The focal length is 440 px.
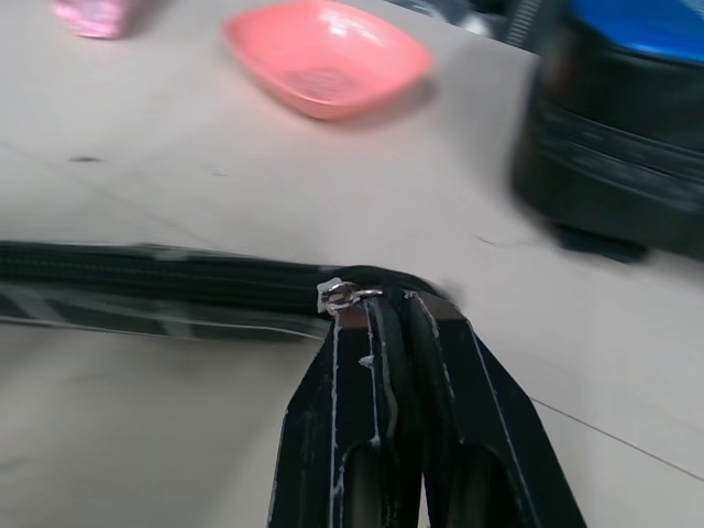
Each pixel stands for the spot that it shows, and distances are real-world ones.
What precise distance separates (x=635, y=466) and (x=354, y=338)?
0.650 feet

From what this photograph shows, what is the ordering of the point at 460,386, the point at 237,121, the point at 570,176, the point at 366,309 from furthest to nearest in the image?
1. the point at 237,121
2. the point at 570,176
3. the point at 366,309
4. the point at 460,386

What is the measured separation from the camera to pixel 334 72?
351 millimetres

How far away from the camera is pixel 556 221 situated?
287mm

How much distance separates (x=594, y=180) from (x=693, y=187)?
0.043m

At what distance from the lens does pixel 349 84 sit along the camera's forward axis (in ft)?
1.135

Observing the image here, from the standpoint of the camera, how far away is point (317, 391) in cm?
6.4

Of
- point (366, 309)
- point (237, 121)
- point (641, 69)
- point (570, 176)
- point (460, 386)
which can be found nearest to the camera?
point (460, 386)

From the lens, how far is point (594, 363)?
22.8 centimetres

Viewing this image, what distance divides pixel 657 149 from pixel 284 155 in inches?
8.43

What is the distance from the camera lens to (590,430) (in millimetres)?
204

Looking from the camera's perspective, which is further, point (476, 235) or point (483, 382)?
point (476, 235)

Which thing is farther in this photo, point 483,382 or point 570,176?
point 570,176

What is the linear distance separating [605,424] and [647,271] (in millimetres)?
123

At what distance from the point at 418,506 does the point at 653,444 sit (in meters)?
0.205

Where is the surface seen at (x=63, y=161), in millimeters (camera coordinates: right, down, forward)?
(-172, -62, 259)

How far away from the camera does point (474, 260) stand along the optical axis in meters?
0.262

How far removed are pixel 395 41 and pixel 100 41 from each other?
0.239 metres

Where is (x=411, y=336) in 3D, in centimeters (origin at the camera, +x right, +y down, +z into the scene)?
(1.2, 1.3, 7.6)

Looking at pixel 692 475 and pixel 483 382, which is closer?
pixel 483 382

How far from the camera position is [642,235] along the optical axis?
9.32 inches

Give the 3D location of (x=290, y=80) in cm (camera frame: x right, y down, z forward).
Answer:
(-4.3, -14.3, 33.7)

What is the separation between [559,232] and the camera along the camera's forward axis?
0.279m
